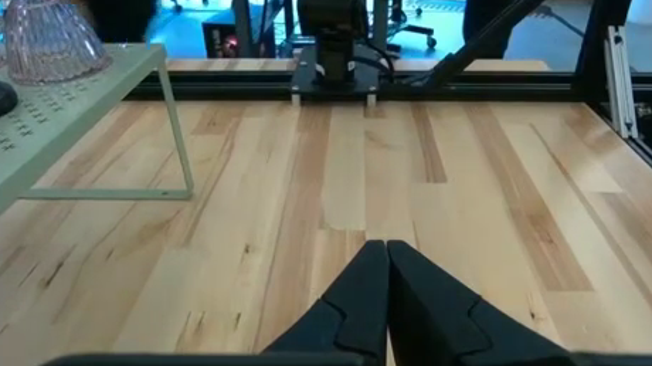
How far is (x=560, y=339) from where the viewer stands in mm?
318

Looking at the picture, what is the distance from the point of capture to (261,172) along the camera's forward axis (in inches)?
20.52

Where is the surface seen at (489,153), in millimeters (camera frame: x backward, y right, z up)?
(-540, 196, 35)

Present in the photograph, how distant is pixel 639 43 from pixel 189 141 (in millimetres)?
3816

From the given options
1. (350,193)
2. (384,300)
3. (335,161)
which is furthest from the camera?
(335,161)

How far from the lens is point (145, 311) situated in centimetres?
35.5

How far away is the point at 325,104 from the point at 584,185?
1.178 ft

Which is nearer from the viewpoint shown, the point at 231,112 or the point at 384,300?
the point at 384,300

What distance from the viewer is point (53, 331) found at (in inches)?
13.50

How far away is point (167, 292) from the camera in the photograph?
1.219 feet

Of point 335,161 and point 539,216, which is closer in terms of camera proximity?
point 539,216

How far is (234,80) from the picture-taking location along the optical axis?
2.368 ft

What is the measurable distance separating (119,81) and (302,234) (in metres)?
0.197

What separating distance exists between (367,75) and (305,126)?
14.1cm

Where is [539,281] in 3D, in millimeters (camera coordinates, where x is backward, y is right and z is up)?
(-366, 174, -80)

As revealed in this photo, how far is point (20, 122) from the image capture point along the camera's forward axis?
0.281 metres

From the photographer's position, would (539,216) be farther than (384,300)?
Yes

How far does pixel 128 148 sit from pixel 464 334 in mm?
585

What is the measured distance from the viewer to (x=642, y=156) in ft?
1.730

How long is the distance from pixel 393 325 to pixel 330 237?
1.094ft

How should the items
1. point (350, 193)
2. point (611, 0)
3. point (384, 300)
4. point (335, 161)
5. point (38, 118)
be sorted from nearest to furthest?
point (384, 300), point (38, 118), point (350, 193), point (335, 161), point (611, 0)

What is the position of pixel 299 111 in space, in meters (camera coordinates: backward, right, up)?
(-0.657, -0.037, 0.102)

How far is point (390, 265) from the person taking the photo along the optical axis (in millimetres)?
89
